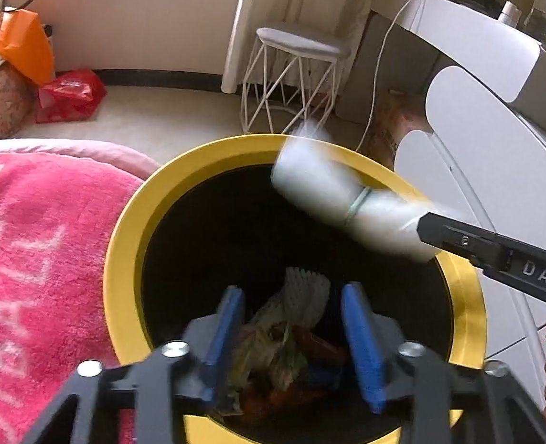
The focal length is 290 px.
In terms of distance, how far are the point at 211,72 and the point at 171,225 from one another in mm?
1312

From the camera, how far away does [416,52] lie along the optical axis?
41.70 inches

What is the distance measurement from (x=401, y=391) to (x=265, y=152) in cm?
22.5

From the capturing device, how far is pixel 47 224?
0.595 feet

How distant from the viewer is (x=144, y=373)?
0.068 metres

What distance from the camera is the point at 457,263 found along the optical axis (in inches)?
8.19

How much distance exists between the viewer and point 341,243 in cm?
31.1

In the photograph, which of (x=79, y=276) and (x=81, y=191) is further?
(x=81, y=191)

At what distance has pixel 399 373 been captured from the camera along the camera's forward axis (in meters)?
0.068

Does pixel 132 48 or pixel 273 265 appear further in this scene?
pixel 132 48

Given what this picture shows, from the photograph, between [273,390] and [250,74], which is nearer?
[273,390]

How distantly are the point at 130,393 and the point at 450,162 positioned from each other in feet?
2.165

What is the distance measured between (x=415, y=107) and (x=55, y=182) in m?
1.138

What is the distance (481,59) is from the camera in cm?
41.9

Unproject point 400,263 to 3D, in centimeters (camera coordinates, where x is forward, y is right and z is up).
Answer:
(26.4, 12.3, -4.0)

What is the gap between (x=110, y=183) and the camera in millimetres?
228

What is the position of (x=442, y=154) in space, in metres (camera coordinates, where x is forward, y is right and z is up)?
(0.571, 0.379, 0.155)
